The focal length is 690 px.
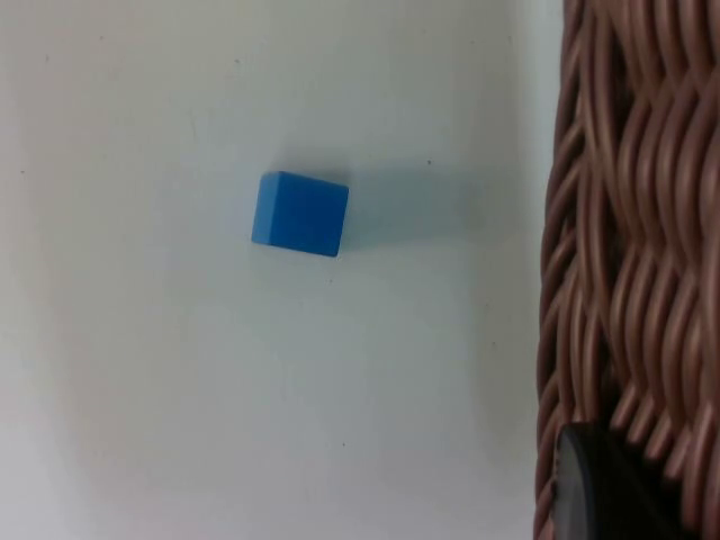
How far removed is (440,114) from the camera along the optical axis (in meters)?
0.319

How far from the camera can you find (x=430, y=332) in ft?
1.058

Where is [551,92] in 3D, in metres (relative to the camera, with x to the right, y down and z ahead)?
(0.092, -0.093, 0.341)

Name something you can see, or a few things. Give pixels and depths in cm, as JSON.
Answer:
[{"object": "small blue block", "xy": [299, 214], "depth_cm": 26.7}]

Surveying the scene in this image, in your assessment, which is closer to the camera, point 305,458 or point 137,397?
point 137,397

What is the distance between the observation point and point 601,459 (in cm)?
12.5

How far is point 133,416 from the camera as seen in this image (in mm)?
275

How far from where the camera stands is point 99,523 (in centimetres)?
27.3

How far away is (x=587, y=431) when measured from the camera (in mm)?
133

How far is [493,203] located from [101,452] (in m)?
0.204

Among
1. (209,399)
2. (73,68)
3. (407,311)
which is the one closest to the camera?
(73,68)

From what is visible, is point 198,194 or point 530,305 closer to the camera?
point 198,194

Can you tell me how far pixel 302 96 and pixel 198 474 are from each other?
16.4 cm

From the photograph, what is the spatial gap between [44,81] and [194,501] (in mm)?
174

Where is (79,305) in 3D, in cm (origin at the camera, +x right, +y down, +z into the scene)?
(-10.9, 0.9, 26.6)

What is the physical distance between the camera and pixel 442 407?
1.072 ft

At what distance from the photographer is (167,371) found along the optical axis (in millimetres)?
280

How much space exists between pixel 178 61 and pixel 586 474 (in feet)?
0.745
